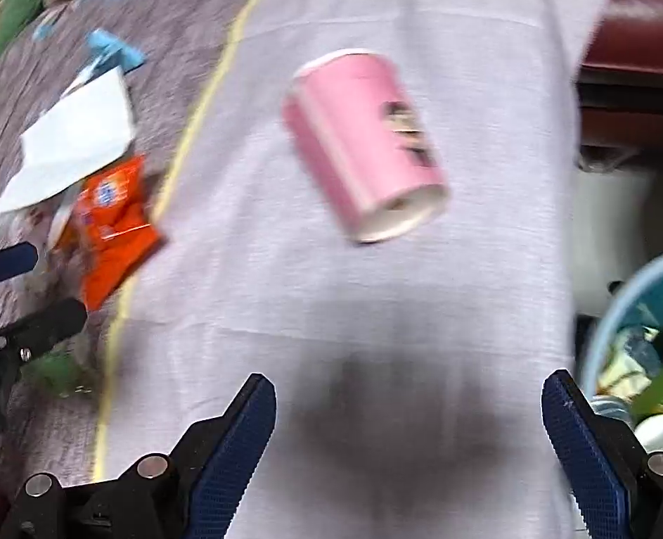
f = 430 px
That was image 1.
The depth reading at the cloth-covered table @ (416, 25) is 29 centimeters.
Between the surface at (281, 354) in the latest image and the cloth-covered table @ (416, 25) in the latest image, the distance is 25 centimeters.
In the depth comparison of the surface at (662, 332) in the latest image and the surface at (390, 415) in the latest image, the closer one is the surface at (390, 415) in the latest image.
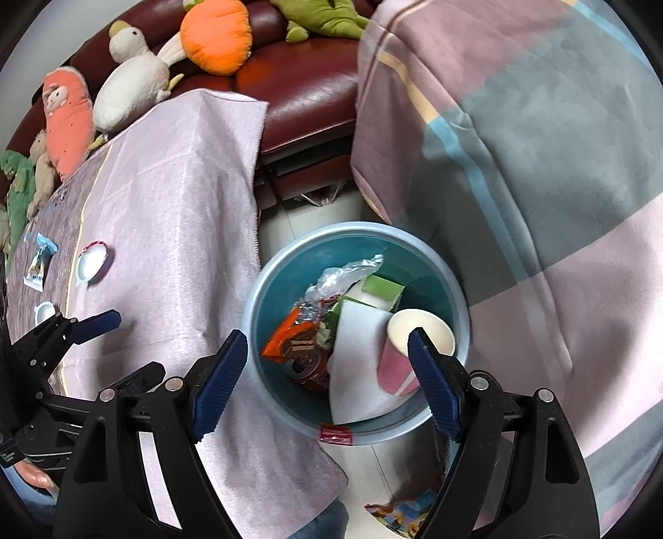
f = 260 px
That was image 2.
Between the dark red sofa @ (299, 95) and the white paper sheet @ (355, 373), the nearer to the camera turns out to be the white paper sheet.
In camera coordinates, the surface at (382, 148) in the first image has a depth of 19 centimeters.
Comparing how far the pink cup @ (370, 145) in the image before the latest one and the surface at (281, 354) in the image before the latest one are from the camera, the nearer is the pink cup @ (370, 145) in the image before the latest one.
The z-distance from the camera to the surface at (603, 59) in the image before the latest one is 40 centimeters.
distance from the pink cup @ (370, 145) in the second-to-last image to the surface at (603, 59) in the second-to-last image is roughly 42 centimeters
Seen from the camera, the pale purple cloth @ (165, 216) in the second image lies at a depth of 24 centimeters.
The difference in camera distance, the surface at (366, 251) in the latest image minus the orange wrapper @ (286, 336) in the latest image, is 5 centimeters.
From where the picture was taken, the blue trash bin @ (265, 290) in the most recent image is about 27 centimeters away.
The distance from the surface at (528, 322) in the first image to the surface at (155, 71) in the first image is 39 centimeters.
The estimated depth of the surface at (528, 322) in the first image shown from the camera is 20 centimeters.
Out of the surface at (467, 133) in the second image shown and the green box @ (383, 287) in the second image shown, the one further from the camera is the green box @ (383, 287) in the second image shown.
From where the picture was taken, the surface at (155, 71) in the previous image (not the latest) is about 37 centimeters away.
